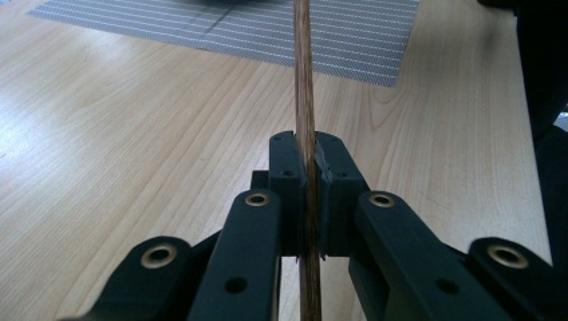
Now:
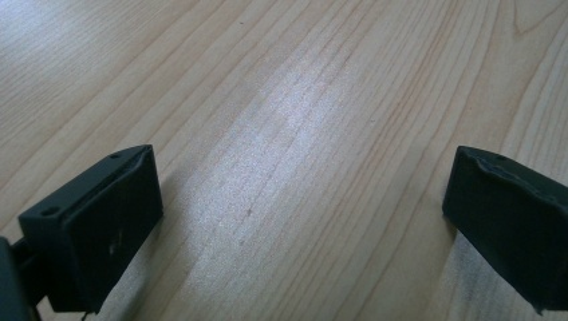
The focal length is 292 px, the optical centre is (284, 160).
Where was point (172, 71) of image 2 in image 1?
[160, 200]
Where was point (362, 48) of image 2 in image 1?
hidden
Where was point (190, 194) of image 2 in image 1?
hidden
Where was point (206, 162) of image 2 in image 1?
hidden
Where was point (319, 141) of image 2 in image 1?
hidden
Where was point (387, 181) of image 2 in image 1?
hidden
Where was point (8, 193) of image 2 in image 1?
[64, 304]
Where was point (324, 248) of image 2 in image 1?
hidden
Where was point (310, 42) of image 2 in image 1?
[245, 162]
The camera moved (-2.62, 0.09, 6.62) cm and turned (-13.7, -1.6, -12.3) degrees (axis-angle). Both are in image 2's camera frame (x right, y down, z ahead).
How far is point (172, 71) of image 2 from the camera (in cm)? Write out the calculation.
In image 1: (160, 200)
Lens distortion: small
With the camera's turn undone = (160, 200) rotated by (13.7, 1.6, 12.3) degrees = (171, 104)
Shift in y = 104 - 71 = 33 px
Pixels from centre = 104 - 160 = -56 px
Depth = (focal length * move down - pixels from centre * move ahead) / shift = (292 * 0.09 - (-56) * 6.62) / 33 = (26.28 - (-370.72)) / 33 = 397 / 33 = 12.0 cm
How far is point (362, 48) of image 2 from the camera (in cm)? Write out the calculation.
In image 1: hidden, so can't triangulate
Depth ~ 12.4 cm
